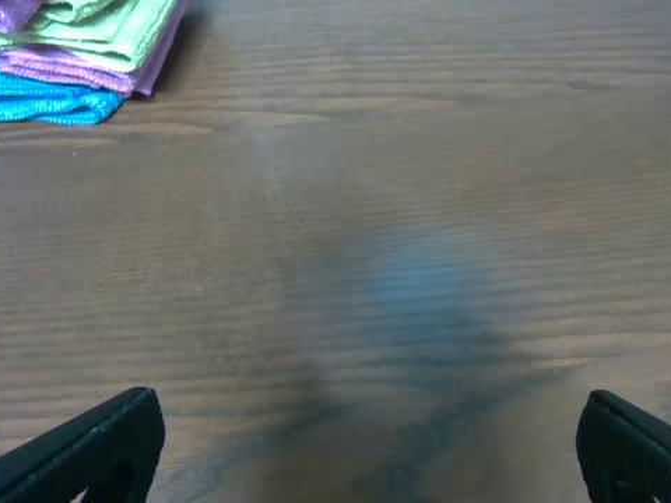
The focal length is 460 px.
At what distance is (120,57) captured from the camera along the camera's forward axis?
0.275 meters

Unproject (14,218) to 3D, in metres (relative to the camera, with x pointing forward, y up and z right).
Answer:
(0.258, 0.018, -0.174)

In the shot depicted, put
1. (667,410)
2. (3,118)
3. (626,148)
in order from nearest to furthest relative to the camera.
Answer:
(667,410) → (626,148) → (3,118)

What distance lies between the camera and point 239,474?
0.581ft

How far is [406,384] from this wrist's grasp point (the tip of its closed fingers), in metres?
0.103

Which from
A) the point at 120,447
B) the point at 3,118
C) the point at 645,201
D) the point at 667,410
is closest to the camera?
the point at 120,447

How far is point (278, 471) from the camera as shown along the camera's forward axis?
17.7 centimetres

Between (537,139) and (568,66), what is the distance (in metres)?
0.085

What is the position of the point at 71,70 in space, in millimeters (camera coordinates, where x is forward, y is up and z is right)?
(275, 106, -154)

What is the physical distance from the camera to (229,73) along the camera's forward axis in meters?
0.324

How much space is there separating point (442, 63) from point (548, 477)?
0.268 metres

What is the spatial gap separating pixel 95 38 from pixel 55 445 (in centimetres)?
26.1

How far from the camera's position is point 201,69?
32.9 cm

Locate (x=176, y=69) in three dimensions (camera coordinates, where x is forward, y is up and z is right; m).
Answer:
(0.330, 0.130, -0.112)

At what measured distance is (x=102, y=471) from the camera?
7.9 centimetres

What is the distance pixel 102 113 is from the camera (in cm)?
29.6

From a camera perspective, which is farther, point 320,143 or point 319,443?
point 320,143

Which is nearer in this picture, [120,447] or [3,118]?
[120,447]

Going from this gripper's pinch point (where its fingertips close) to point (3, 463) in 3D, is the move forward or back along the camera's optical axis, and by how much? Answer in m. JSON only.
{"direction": "back", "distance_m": 0.030}

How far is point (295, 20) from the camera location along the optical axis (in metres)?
0.360

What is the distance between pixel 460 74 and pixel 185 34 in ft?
0.695

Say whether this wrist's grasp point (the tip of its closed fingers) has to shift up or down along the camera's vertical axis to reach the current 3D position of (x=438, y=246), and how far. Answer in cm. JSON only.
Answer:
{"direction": "up", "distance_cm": 3.7}

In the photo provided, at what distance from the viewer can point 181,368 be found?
0.203 m

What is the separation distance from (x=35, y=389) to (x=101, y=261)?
0.066 m

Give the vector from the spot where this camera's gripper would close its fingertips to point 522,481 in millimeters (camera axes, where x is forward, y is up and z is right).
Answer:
(73, -54, 66)

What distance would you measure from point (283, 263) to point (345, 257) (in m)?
0.032
